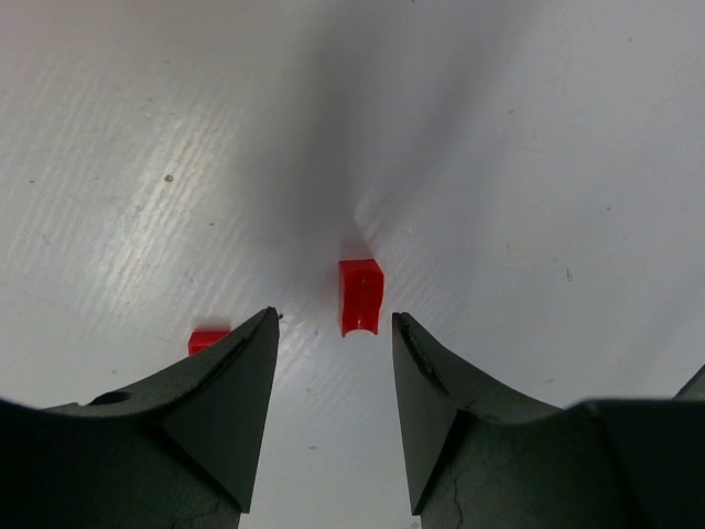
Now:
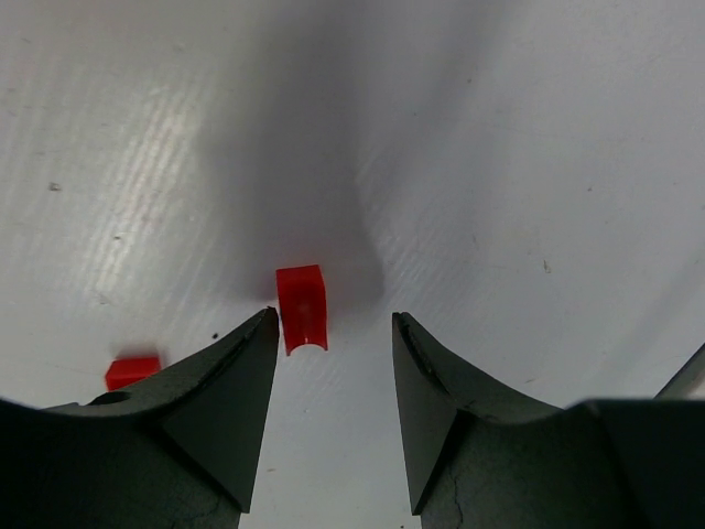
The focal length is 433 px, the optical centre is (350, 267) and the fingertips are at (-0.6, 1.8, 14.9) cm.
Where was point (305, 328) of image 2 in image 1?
[360, 314]
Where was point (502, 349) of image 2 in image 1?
[527, 349]
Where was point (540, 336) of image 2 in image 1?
[561, 338]
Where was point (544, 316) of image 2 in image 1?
[566, 320]
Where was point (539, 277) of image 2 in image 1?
[562, 283]
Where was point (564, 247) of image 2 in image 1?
[585, 258]
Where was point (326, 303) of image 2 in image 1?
[383, 291]
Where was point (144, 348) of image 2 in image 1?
[220, 323]
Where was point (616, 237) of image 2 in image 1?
[631, 251]
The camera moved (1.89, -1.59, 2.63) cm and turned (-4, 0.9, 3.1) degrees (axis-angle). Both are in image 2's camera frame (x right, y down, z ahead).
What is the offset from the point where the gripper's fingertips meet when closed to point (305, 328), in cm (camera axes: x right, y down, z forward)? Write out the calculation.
Match in image 1: (360, 314)
Lens distortion: small
Corrected for the turn = (360, 314) rotated by (4, -0.9, -3.1) degrees = (355, 283)
Shift in x = 355 - 305 = 50 px
Pixels from centre = 355 - 350 = 5 px
Depth = (focal length * move right - pixels from centre * move ahead) / shift = (433 * 1.89 - 5 * 2.63) / 50 = (818.37 - 13.15) / 50 = 805.22 / 50 = 16.1 cm
Right of the camera = (x - centre x) * depth / focal length = (305 - 350) * 16.1 / 433 = -1.7 cm
Down from the camera = (y - centre y) * depth / focal length = (328 - 267) * 16.1 / 433 = 2.3 cm
Offset = (right, down, depth) - fingertips = (-1.7, 2.3, 16.1) - (-0.6, 1.8, 14.9) = (-1.1, 0.5, 1.2) cm
Between the fingers? maybe
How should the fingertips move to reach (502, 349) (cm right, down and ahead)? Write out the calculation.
Match in image 1: (527, 349)
Lens distortion: small
Corrected for the turn = (527, 349) rotated by (4, -0.9, -3.1) degrees = (521, 308)
Shift in y = 308 - 349 = -41 px
Pixels from centre = 308 - 267 = 41 px
Depth = (focal length * move down - pixels from centre * move ahead) / shift = (433 * (-1.59) - 41 * 2.63) / (-41) = (-688.47 - 107.83) / (-41) = -796.3 / (-41) = 19.4 cm
Right of the camera = (x - centre x) * depth / focal length = (502 - 350) * 19.4 / 433 = 6.8 cm
Down from the camera = (y - centre y) * depth / focal length = (349 - 267) * 19.4 / 433 = 3.7 cm
Offset = (right, down, depth) - fingertips = (6.8, 3.7, 19.4) - (-0.6, 1.8, 14.9) = (7.4, 1.9, 4.5) cm
Between the fingers? no
